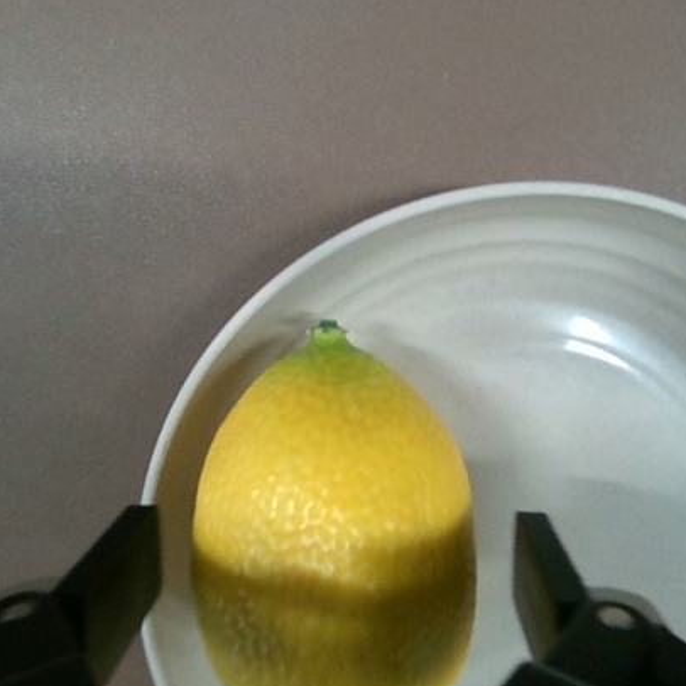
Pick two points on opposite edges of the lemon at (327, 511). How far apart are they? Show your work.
True size ≈ 5.7 cm
Edges: (195, 511), (472, 511)
Apparent size = 472 - 195 = 277 px
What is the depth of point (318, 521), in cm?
12.0
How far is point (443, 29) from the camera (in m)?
0.171
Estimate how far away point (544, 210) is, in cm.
15.4
